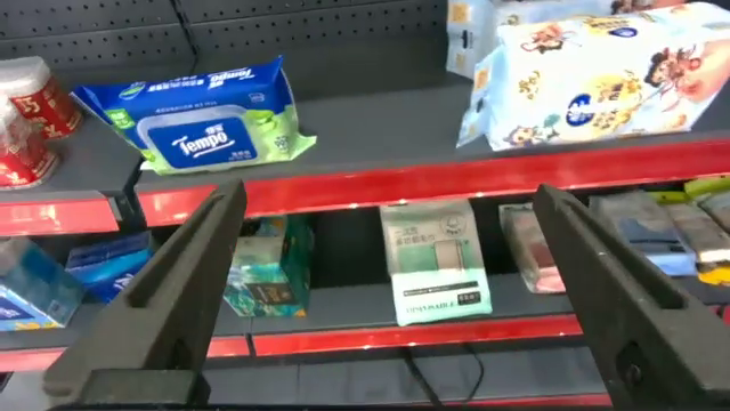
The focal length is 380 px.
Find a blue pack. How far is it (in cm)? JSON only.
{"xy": [194, 107], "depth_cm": 34.7}
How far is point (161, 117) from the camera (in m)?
0.350
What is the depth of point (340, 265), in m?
0.779
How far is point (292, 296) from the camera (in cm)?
64.7
